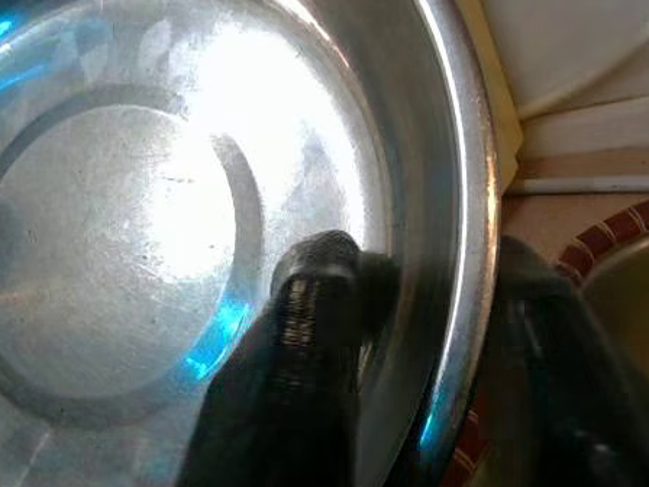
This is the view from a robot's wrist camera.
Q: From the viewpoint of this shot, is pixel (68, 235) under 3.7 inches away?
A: No.
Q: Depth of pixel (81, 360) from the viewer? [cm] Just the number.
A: 13.1
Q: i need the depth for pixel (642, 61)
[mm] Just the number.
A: 365
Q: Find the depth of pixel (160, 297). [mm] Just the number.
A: 128
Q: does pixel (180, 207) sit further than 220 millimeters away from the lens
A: No.
